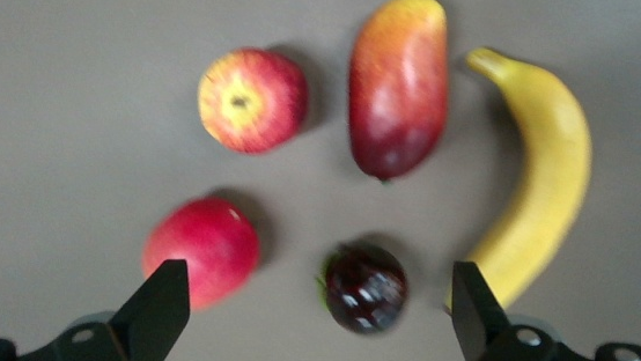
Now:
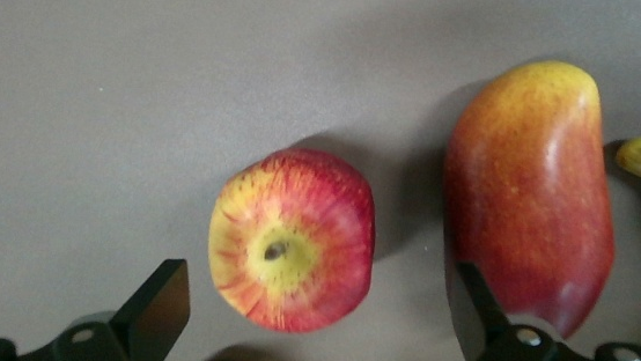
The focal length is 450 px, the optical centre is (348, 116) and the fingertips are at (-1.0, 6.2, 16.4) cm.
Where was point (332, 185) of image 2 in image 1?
[274, 65]
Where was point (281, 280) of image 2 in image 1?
[241, 118]
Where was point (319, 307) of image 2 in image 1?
[264, 135]
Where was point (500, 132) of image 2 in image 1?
[376, 36]
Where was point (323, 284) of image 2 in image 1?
[266, 121]
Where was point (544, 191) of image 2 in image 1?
[398, 71]
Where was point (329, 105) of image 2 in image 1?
[284, 25]
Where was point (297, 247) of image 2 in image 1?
[251, 99]
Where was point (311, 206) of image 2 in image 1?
[260, 75]
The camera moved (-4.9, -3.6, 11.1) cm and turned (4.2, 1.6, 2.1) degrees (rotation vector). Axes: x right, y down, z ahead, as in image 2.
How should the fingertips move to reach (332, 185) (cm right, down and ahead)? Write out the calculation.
In image 1: (274, 65)
Lens distortion: small
With the camera's turn undone = (274, 65) rotated by (-4.2, -1.6, -2.1) degrees = (260, 101)
Shift in y = 101 - 185 = -84 px
Pixels from centre = 101 - 116 = -15 px
Depth = (focal length * move down - pixels from centre * move ahead) / shift = (450 * (-3.6) - (-15) * 11.1) / (-84) = (-1620 - (-166.5)) / (-84) = -1453.5 / (-84) = 17.3 cm
Right of the camera = (x - centre x) * depth / focal length = (332 - 348) * 17.3 / 450 = -0.6 cm
Down from the camera = (y - centre y) * depth / focal length = (185 - 116) * 17.3 / 450 = 2.7 cm
Offset = (right, down, depth) - fingertips = (-0.6, 2.7, 17.3) - (-1.0, 6.2, 16.4) = (0.4, -3.5, 0.9) cm
If I closed now, would that point be between the fingertips? no
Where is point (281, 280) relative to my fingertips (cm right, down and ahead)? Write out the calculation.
In image 1: (241, 118)
Lens distortion: small
With the camera's turn undone = (241, 118) rotated by (-4.2, -1.6, -2.1) degrees = (228, 155)
Shift in y = 155 - 280 = -125 px
Pixels from centre = 155 - 116 = 39 px
Depth = (focal length * move down - pixels from centre * move ahead) / shift = (450 * (-3.6) - 39 * 11.1) / (-125) = (-1620 - 432.9) / (-125) = -2052.9 / (-125) = 16.4 cm
Right of the camera = (x - centre x) * depth / focal length = (281 - 348) * 16.4 / 450 = -2.4 cm
Down from the camera = (y - centre y) * depth / focal length = (280 - 116) * 16.4 / 450 = 6.0 cm
Offset = (right, down, depth) - fingertips = (-2.4, 6.0, 16.4) - (-1.0, 6.2, 16.4) = (-1.4, -0.2, 0.0) cm
If I closed now, would that point be between the fingertips? yes
